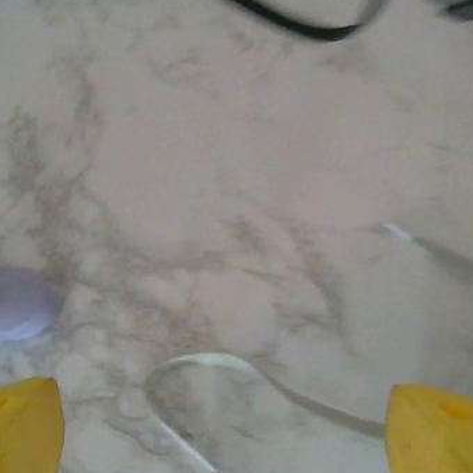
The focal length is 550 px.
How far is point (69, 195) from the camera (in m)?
0.38
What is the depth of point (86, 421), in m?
0.30
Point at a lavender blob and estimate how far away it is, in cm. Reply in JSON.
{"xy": [2, 302], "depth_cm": 31.7}
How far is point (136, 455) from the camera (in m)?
0.29
